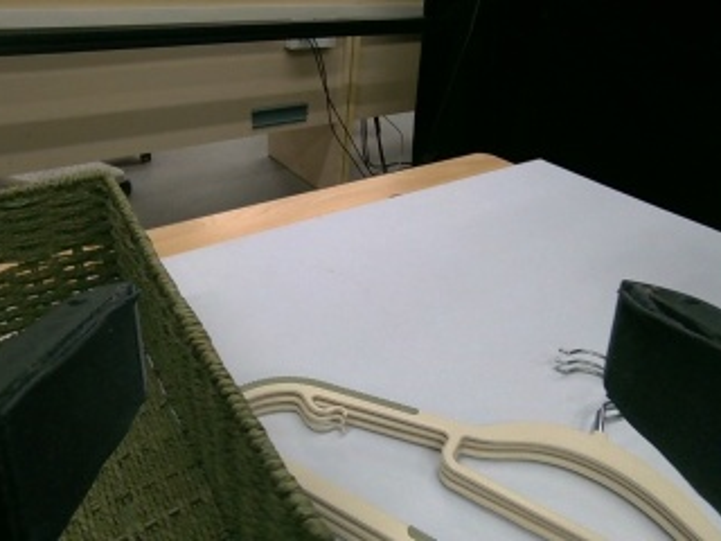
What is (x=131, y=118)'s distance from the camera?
134.6 centimetres

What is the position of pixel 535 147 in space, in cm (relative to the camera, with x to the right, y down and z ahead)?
(48.5, -34.3, 140.5)

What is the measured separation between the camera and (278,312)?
0.40 meters

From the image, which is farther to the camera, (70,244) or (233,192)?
(233,192)

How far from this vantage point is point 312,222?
0.53 metres

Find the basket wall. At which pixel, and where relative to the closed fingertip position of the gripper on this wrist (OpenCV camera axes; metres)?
(172, 327), offset (-0.090, 0.020, 0.112)

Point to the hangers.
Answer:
[474, 445]

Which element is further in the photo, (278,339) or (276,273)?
(276,273)

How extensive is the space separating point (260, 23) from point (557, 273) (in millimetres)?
925

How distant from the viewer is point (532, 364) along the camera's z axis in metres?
0.38

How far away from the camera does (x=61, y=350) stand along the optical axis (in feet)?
0.22

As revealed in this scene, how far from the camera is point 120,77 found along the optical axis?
127.6cm

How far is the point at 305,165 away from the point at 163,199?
60.1 centimetres

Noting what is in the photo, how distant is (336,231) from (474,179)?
0.806 feet

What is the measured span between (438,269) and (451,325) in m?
0.08

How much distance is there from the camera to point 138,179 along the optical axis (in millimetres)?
1969

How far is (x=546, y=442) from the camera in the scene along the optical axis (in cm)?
30.7

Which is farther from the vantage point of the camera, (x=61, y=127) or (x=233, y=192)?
(x=233, y=192)

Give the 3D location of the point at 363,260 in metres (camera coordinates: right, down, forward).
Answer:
(0.002, -0.010, 0.480)
